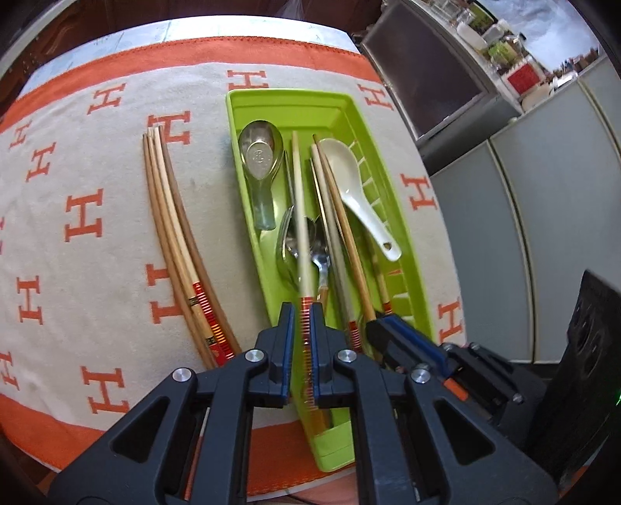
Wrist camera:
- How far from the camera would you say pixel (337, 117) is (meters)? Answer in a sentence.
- From the lens, pixel (337, 117) is about 0.22 meters away.
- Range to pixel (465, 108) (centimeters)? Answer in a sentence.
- In this image, the depth of pixel (465, 108) is roughly 43 centimeters.
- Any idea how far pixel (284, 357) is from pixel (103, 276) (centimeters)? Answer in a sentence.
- A string stretched from pixel (284, 357) to pixel (103, 276) would measure 16 centimeters.
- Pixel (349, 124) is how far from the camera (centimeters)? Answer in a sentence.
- The camera sees pixel (349, 124) at a depth of 20 centimeters.
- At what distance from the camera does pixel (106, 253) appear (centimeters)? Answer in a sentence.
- Along the camera's viewing axis, pixel (106, 253) is 14 centimeters out.
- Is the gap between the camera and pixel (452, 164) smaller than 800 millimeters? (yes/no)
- Yes
